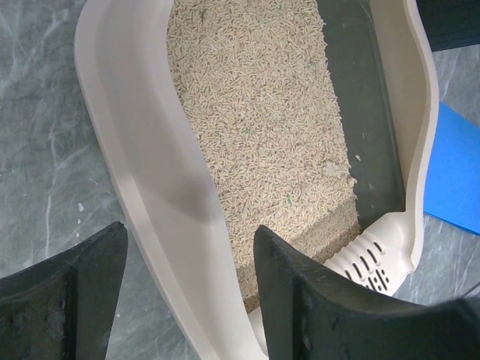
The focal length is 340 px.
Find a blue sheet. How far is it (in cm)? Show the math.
Location: (469, 153)
Edge pixels: (451, 224), (474, 125)
Apparent size = sqrt((474 - 451)^2 + (224 - 125)^2) = 102 px
True size: about 16.1 cm
Depth = focal length * true size / apparent size = 340 * 16.1 / 102 = 53.7 cm
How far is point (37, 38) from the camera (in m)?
0.23
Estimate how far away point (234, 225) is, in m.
0.31
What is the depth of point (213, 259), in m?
0.20
